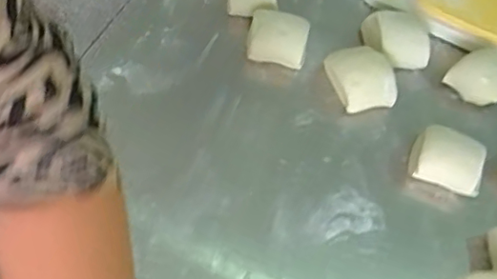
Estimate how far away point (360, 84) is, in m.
0.577
